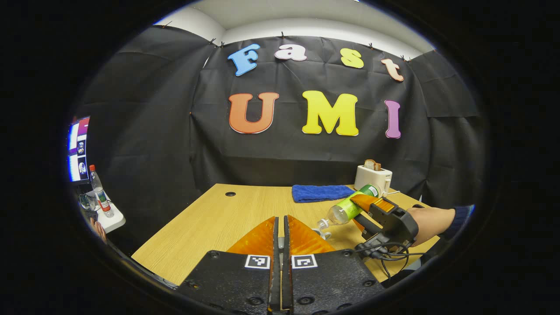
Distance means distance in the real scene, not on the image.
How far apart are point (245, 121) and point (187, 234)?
0.700 metres

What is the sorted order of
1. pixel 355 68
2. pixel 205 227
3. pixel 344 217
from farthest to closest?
pixel 355 68 → pixel 205 227 → pixel 344 217

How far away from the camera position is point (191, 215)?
1.288ft

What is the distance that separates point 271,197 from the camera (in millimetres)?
635

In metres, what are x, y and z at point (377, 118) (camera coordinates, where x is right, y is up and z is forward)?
(0.606, 0.295, 0.670)

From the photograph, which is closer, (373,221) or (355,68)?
(373,221)

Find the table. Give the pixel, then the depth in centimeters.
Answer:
(209, 218), 39.8 centimeters

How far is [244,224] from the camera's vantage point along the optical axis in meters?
0.396

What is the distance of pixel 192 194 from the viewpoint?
2.498 feet

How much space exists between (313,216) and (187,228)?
0.430m

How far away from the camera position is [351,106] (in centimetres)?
69.3

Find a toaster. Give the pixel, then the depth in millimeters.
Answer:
(372, 177), 551 millimeters

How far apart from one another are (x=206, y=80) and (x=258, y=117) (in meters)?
0.541

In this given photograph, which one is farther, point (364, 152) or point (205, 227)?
point (364, 152)

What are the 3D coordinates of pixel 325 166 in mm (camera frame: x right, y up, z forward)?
(257, -35, 746)

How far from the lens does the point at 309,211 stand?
0.498 m

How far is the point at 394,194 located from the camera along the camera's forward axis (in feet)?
1.849

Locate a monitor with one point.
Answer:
(78,148)

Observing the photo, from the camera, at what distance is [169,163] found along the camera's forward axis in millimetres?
611

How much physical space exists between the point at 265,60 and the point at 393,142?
3.480 feet
